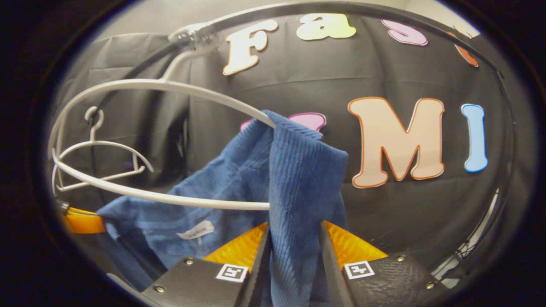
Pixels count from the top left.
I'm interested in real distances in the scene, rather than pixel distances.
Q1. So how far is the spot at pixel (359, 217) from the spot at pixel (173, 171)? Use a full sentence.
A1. As the crow flies, the spot at pixel (359, 217) to the spot at pixel (173, 171) is 77.6 cm.

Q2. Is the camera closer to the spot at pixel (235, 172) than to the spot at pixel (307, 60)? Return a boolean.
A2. true

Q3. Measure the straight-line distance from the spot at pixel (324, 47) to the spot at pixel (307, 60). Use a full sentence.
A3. distance from the spot at pixel (324, 47) to the spot at pixel (307, 60) is roughly 10.2 cm

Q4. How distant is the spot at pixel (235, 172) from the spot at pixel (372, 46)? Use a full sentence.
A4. The spot at pixel (235, 172) lies at a distance from the spot at pixel (372, 46) of about 66.0 cm.

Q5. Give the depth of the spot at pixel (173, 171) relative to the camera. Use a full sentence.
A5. The distance between the lens and the spot at pixel (173, 171) is 62.4 cm.

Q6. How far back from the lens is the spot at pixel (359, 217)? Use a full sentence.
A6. The estimated depth of the spot at pixel (359, 217) from the camera is 45.6 cm.

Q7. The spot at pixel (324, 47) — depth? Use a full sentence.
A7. The camera sees the spot at pixel (324, 47) at a depth of 46.7 cm.

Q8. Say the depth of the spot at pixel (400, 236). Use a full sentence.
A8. Seen from the camera, the spot at pixel (400, 236) lies at a depth of 38.5 cm.

